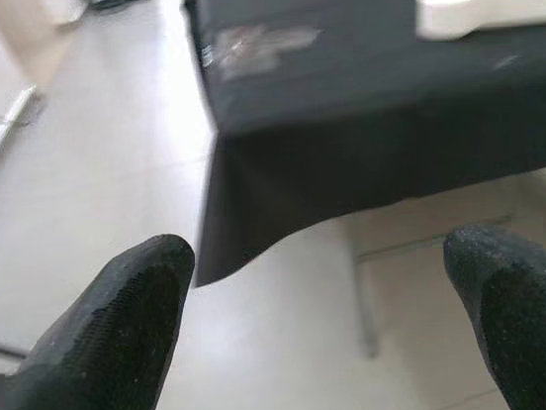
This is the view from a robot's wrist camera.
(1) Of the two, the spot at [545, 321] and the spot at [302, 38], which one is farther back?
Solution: Probably the spot at [302, 38].
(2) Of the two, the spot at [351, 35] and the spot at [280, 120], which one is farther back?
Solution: Probably the spot at [351, 35].
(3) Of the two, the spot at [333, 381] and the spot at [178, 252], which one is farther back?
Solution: Probably the spot at [333, 381].
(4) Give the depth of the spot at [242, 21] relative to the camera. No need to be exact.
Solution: Somewhere near 511mm.
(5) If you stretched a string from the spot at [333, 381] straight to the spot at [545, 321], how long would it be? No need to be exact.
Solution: Straight line: 898mm.
